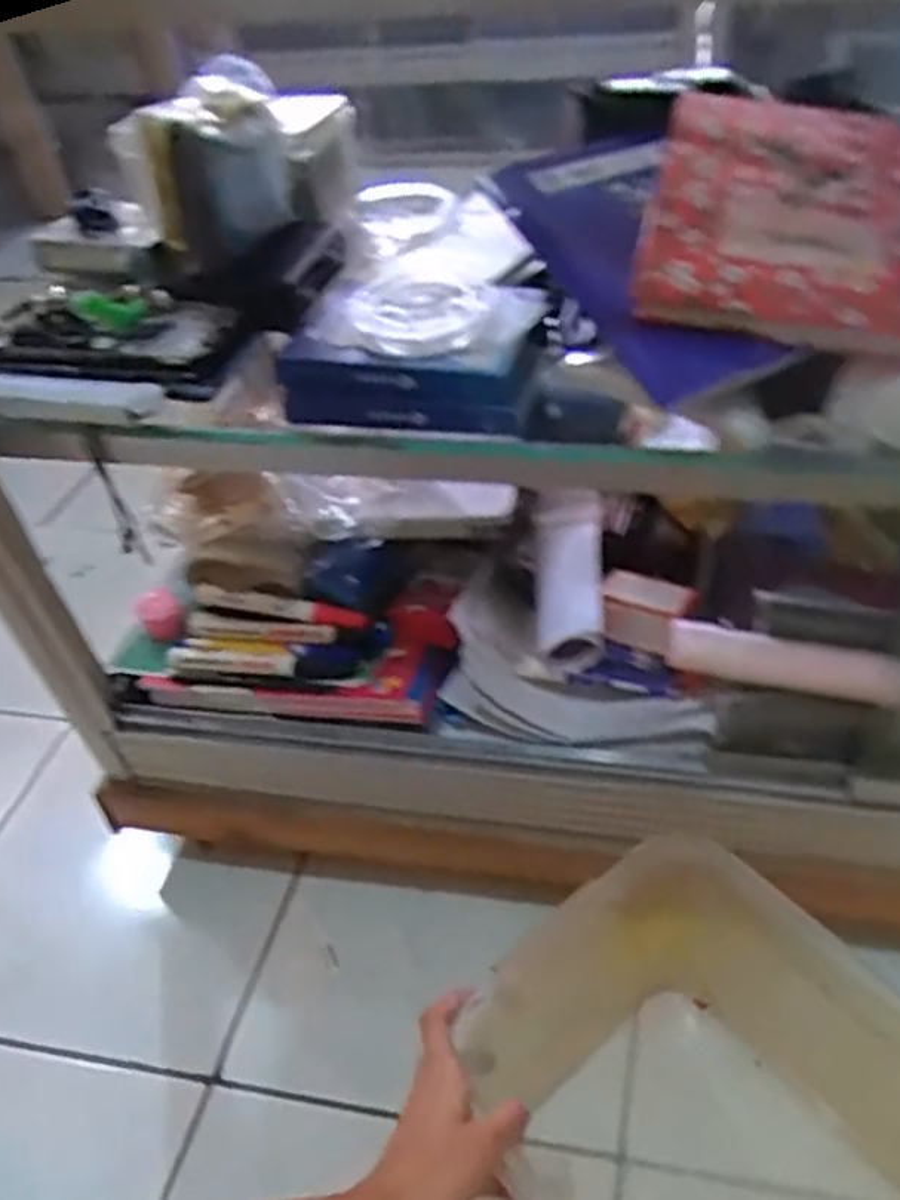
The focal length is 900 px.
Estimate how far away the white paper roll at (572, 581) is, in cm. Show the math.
Edge pixels: (567, 488), (569, 672)
True size ≈ 14.1 cm
Apparent size = √((569 - 567)² + (672 - 488)²) = 184 px
Distance = focal length × true size / apparent size = 900 × 14.1 / 184 = 69.0 cm
